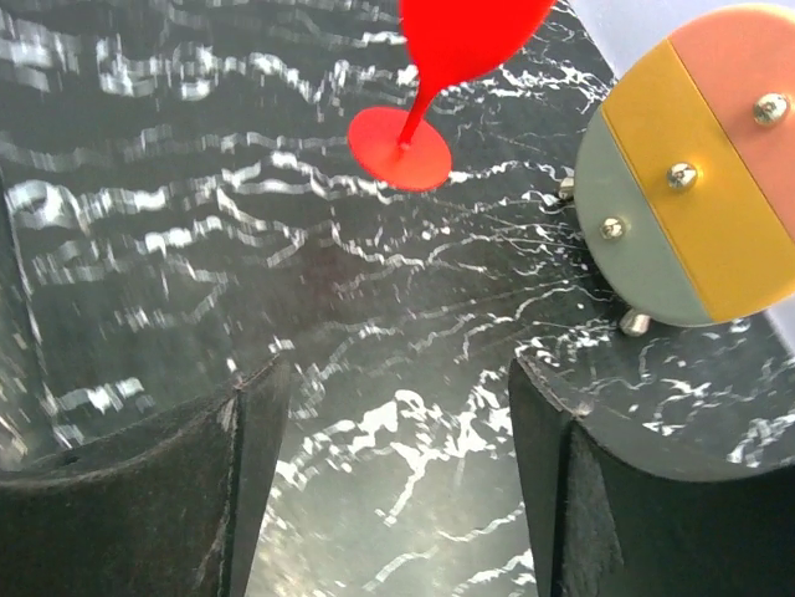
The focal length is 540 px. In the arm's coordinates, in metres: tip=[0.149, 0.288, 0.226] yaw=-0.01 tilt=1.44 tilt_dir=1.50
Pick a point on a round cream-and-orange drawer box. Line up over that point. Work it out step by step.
Round cream-and-orange drawer box: pixel (762, 193)
Where the gripper would land: (270, 511)
Offset right in the picture ≈ 0.287 m
Offset up in the picture ≈ 0.199 m
Picture right, in the arm's axes = (cos(yaw), sin(yaw)) = (cos(-0.01), sin(-0.01)) = (1.000, -0.010)
Picture up, in the arm's axes = (-sin(yaw), cos(yaw)) = (0.010, 1.000)
Move = offset right * picture right + offset up * picture up = 0.287 * (1.000, -0.010) + 0.199 * (0.010, 1.000) = (0.289, 0.196) m
Target = tip + move = (0.149, 0.288) + (0.289, 0.196) = (0.438, 0.484) m
Distance to move = sqrt(0.289^2 + 0.196^2) = 0.349 m
Lined up before the move (within 0.02 m)? 0.349 >= 0.02, so no
